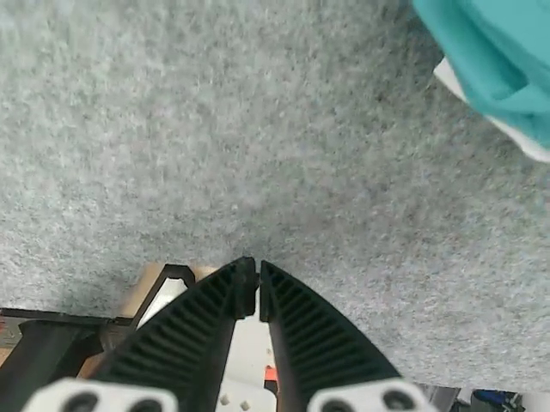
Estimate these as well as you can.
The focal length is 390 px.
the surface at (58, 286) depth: 0.24 metres
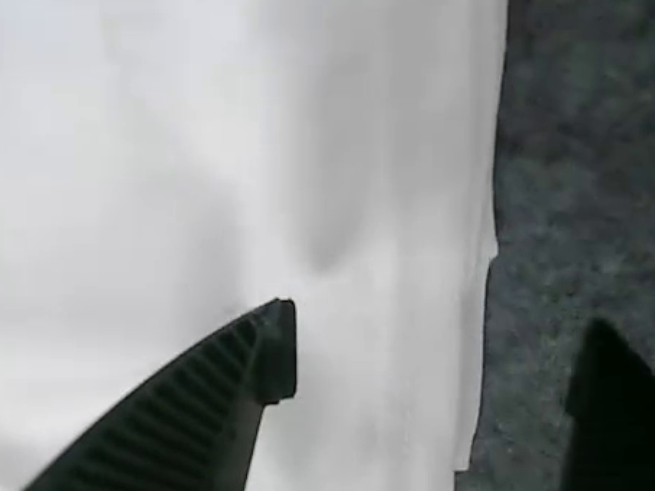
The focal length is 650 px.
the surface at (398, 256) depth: 0.15 metres
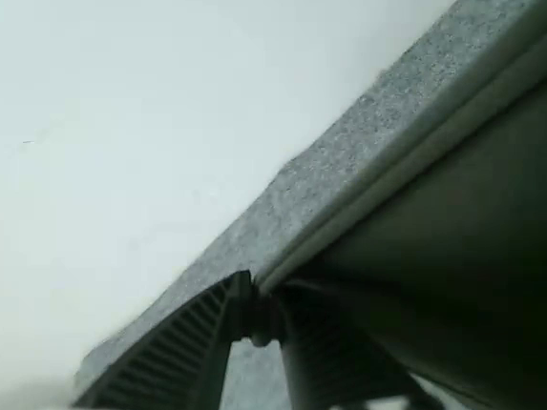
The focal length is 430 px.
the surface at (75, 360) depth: 0.54 metres
